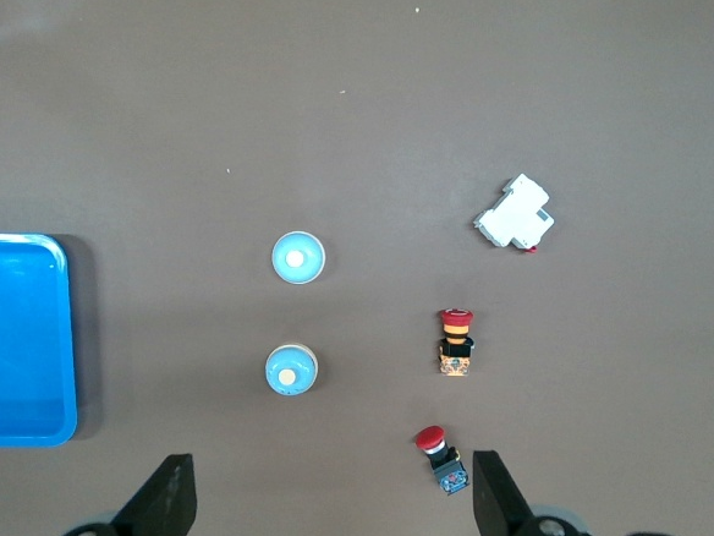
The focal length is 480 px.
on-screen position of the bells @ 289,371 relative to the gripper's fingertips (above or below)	Above.
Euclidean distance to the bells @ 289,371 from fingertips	40.3cm.
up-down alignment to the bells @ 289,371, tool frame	8.3cm down.
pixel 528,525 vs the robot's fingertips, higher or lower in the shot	Lower.
